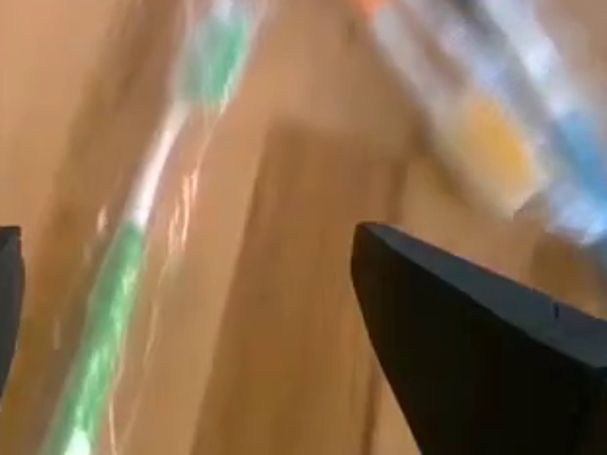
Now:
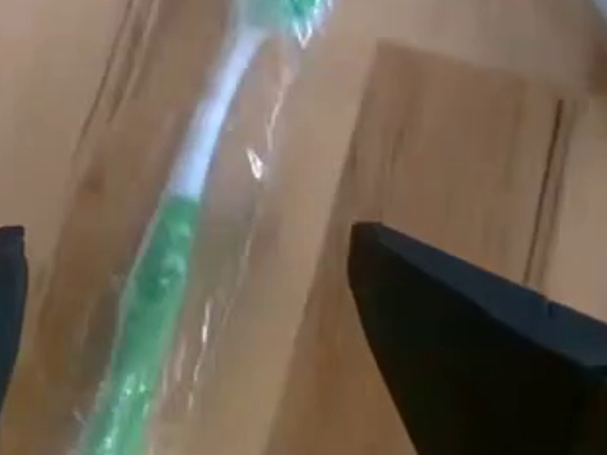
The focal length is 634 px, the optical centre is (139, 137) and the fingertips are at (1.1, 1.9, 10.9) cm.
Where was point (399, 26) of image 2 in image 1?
[285, 102]
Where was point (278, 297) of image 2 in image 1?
[205, 304]
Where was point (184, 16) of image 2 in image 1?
[132, 98]
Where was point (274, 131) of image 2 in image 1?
[196, 179]
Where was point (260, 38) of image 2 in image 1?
[188, 111]
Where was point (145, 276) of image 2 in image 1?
[106, 286]
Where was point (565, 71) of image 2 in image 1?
[394, 141]
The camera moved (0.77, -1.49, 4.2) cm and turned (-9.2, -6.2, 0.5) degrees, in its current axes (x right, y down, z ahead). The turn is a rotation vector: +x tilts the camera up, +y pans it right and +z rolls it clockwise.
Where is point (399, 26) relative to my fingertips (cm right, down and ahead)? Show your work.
In image 1: (285, 102)
Lens distortion: small
Corrected for the turn = (285, 102) rotated by (9.2, 6.2, -0.5) degrees = (363, -7)
Parallax in x = 363 - 399 = -36 px
Pixels from centre = 363 - 139 = 224 px
Depth = (focal length * move right - pixels from centre * move ahead) / parallax = (634 * 0.77 - 224 * 4.2) / (-36) = (488.18 - 940.8) / (-36) = -452.62 / (-36) = 12.6 cm
Right of the camera = (x - centre x) * depth / focal length = (399 - 139) * 12.6 / 634 = 5.2 cm
Down from the camera = (y - centre y) * depth / focal length = (26 - 137) * 12.6 / 634 = -2.2 cm
From the fingertips = (right, down, depth) - fingertips = (5.2, -2.2, 12.6) - (1.1, 1.9, 10.9) = (4.1, -4.1, 1.7) cm
If I closed now, would that point be between the fingertips? no
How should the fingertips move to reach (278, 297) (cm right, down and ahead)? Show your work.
In image 1: (205, 304)
Lens distortion: small
Corrected for the turn = (205, 304) rotated by (9.2, 6.2, -0.5) degrees = (274, 200)
Parallax in y = 200 - 297 = -97 px
Pixels from centre = 200 - 137 = 63 px
Depth = (focal length * move down - pixels from centre * move ahead) / parallax = (634 * (-1.49) - 63 * 4.2) / (-97) = (-944.66 - 264.6) / (-97) = -1209.26 / (-97) = 12.5 cm
Right of the camera = (x - centre x) * depth / focal length = (278 - 139) * 12.5 / 634 = 2.7 cm
Down from the camera = (y - centre y) * depth / focal length = (297 - 137) * 12.5 / 634 = 3.2 cm
From the fingertips = (right, down, depth) - fingertips = (2.7, 3.2, 12.5) - (1.1, 1.9, 10.9) = (1.6, 1.3, 1.6) cm
If I closed now, would that point be between the fingertips? maybe
